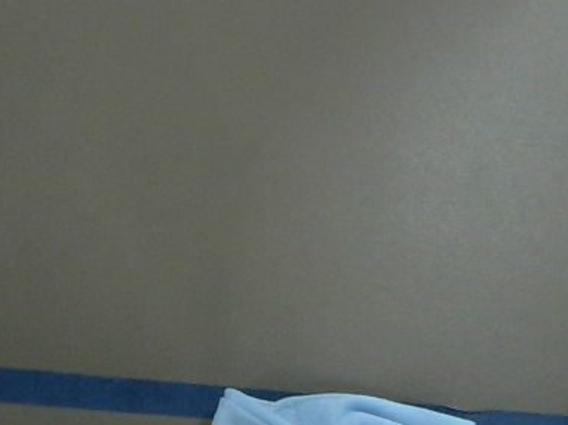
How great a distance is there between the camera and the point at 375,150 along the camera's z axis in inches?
10.23

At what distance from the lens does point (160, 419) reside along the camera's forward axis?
0.708 ft

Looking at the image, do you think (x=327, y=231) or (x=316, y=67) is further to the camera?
(x=316, y=67)

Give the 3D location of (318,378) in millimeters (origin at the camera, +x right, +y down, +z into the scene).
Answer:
(11, 54, 225)

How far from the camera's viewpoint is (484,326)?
239 mm

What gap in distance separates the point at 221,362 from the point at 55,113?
10.7 centimetres

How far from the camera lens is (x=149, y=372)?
0.724ft

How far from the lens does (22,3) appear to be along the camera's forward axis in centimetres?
26.7

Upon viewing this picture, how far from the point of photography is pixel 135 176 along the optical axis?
245 millimetres

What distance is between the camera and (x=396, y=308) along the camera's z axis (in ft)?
0.778

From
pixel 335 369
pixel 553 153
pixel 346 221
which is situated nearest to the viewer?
pixel 335 369

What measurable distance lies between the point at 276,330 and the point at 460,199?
0.086 metres

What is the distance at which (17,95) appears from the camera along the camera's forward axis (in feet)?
0.825

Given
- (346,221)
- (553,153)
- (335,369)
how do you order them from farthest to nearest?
(553,153), (346,221), (335,369)

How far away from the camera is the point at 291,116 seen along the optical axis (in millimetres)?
262

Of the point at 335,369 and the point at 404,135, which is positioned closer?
the point at 335,369

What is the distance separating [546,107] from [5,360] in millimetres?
222

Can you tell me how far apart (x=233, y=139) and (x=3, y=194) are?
0.081m

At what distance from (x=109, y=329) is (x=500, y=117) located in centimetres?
16.9

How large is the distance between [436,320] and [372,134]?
0.075 meters

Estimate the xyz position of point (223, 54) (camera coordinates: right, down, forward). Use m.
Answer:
(-0.024, -0.062, 0.270)

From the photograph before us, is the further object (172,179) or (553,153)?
(553,153)

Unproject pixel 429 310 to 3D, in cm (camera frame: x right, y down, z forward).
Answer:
(5.0, 3.4, 23.8)
